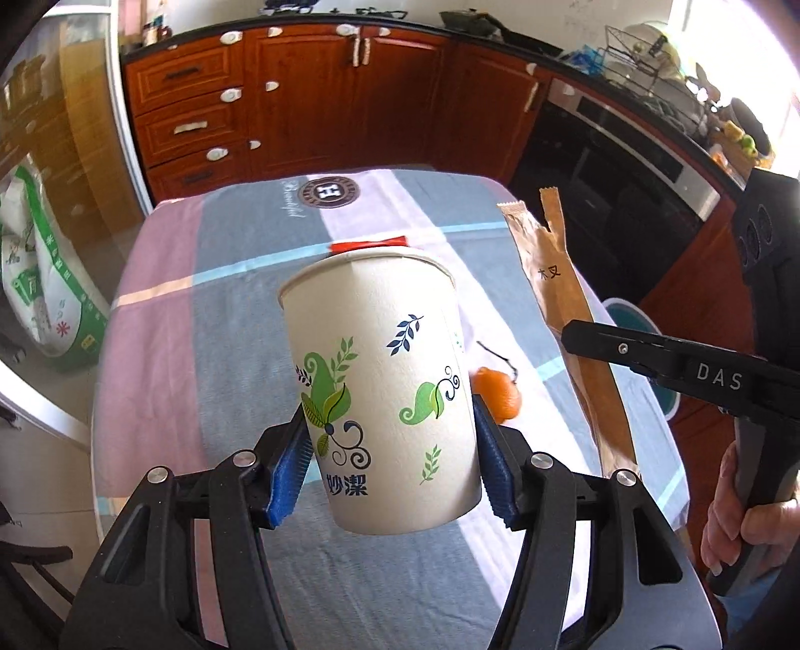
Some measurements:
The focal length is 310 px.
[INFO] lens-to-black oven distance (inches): 22.4
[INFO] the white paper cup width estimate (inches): 2.0
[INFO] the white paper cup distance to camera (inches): 3.2
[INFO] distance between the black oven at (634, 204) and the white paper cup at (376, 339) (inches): 34.1
